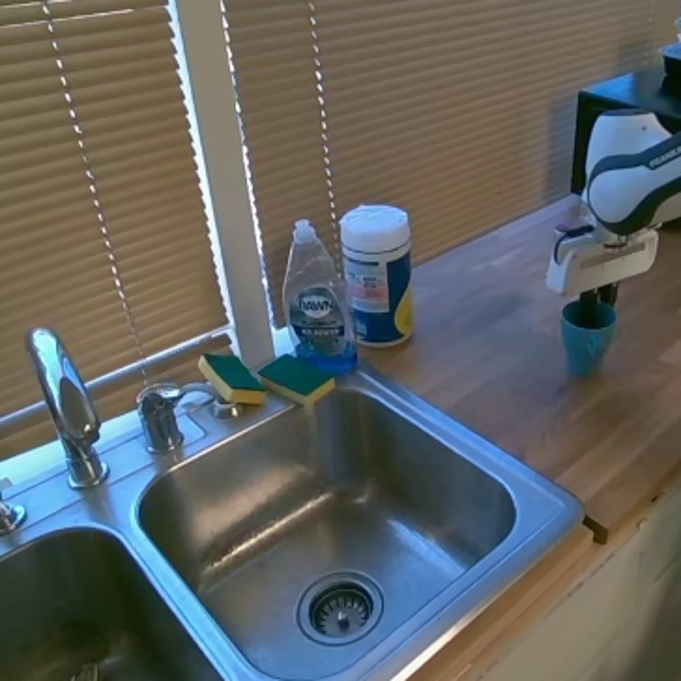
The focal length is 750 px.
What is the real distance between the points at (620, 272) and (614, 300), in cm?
5.2
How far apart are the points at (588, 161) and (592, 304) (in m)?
0.214
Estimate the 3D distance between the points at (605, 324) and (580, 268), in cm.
14.0
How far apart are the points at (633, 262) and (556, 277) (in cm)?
14.4
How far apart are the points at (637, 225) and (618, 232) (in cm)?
3.1
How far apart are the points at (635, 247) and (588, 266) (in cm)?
9.8
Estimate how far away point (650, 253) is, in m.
1.134
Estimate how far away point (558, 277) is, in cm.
104.9
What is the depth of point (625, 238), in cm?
104.8
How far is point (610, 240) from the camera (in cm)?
104.6
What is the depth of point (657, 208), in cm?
89.5
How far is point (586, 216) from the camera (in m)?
1.054
